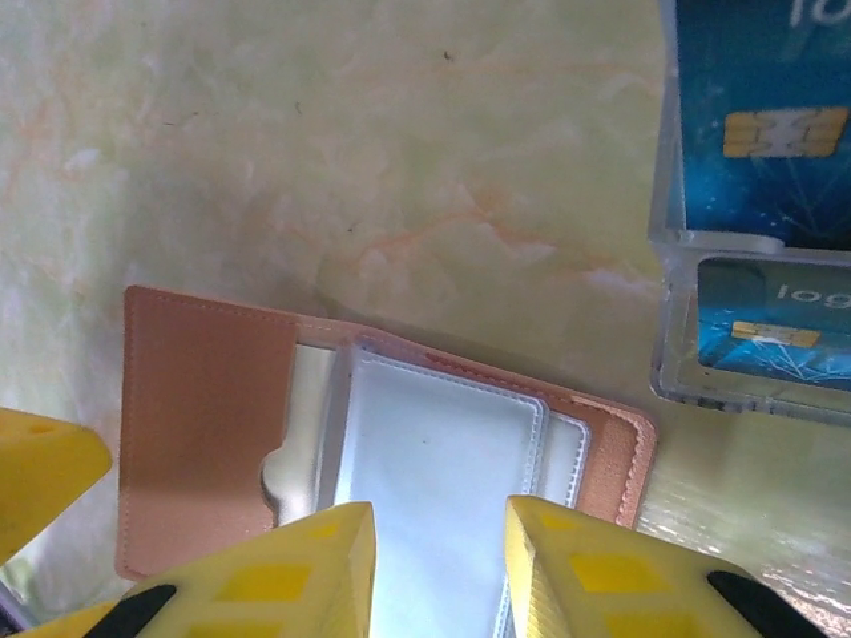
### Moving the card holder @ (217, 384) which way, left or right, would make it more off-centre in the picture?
left

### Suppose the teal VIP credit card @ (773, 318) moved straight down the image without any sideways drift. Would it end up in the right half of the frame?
yes

